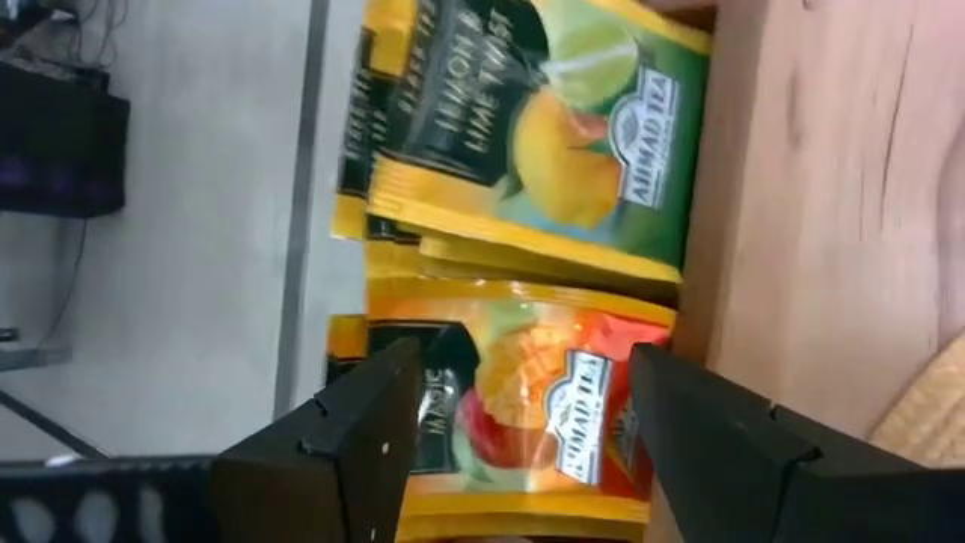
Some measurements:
Under 5 cm from my fingertips to the orange sachet near (531, 395)? True or false? true
